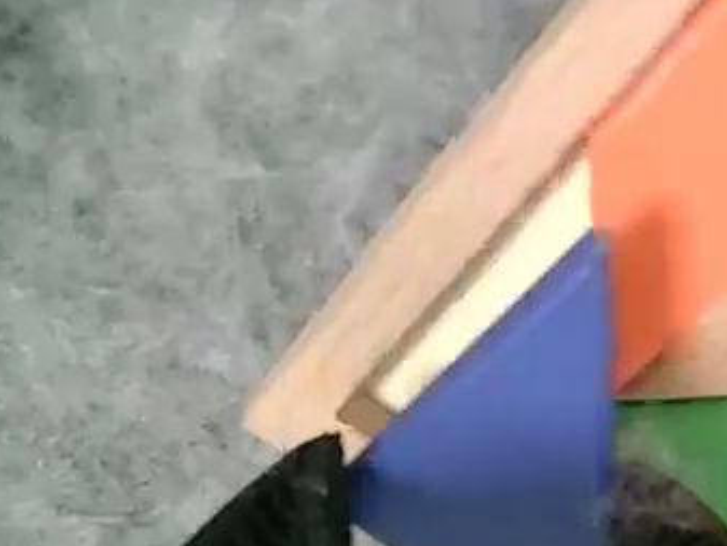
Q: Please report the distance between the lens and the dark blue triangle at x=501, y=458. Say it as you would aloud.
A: one hundred seventeen millimetres
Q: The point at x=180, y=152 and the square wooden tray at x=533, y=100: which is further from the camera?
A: the point at x=180, y=152
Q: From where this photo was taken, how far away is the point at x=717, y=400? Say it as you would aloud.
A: one hundred twenty millimetres
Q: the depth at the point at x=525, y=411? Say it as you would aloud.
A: one hundred thirteen millimetres
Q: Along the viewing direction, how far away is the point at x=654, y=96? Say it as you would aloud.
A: one hundred four millimetres
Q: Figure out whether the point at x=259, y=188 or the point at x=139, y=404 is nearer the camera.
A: the point at x=259, y=188
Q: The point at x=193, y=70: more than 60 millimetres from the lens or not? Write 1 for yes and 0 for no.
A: 1
